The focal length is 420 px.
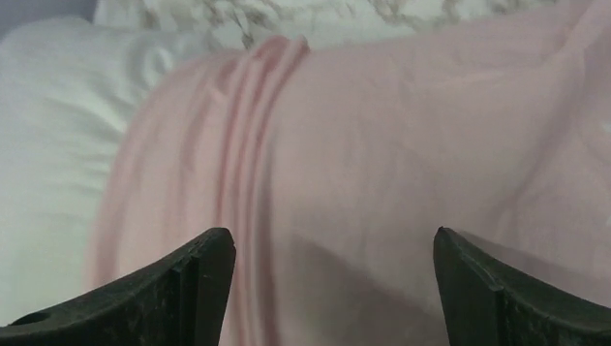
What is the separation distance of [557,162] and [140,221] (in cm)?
18.6

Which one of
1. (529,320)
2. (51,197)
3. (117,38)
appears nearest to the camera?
(529,320)

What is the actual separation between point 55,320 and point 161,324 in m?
0.026

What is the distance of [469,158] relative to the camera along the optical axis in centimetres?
15.2

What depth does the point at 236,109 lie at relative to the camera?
0.216m

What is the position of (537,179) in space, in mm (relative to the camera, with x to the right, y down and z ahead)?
(83, 2, 142)

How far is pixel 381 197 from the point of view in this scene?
0.527 ft

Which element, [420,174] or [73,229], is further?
[73,229]

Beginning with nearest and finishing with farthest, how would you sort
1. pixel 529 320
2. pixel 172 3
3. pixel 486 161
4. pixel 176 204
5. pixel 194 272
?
pixel 529 320 → pixel 194 272 → pixel 486 161 → pixel 176 204 → pixel 172 3

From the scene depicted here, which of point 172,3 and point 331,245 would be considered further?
point 172,3

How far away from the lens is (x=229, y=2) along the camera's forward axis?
1.594ft

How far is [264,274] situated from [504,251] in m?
0.092

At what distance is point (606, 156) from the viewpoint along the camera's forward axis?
0.139 metres

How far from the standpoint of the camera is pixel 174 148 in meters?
0.219

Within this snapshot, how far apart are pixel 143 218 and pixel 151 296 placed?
130mm

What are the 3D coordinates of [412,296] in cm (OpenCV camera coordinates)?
(3.9, 4.4, 14.6)

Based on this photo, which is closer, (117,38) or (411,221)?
(411,221)

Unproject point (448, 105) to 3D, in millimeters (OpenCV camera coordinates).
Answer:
(58, -27, 164)

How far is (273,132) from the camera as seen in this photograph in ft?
0.641

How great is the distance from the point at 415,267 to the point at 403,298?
0.038ft

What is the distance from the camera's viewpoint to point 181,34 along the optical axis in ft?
1.023

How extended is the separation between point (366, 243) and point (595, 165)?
87mm

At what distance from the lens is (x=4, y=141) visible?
0.285 metres
